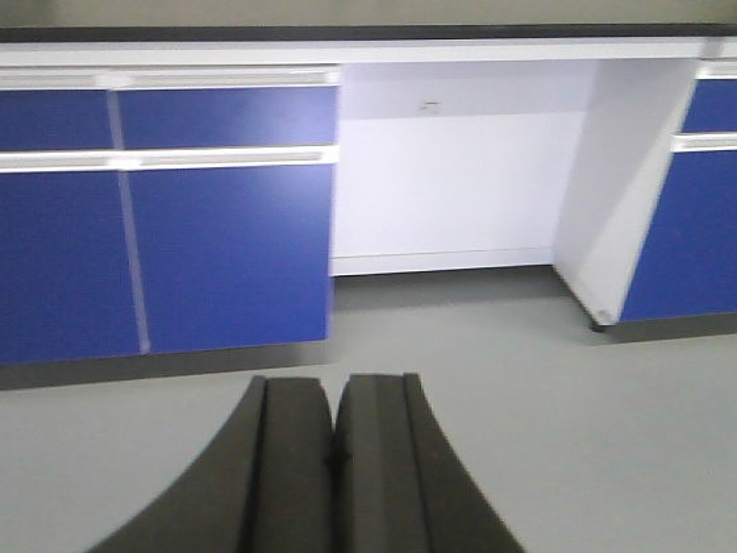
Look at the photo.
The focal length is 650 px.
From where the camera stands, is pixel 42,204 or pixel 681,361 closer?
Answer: pixel 42,204
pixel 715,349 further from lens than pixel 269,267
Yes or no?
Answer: yes
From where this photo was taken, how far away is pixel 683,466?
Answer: 1.27 m
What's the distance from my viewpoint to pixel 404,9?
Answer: 1.17 m
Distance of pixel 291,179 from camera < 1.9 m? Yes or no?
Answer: yes
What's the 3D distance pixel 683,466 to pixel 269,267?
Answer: 0.87 m
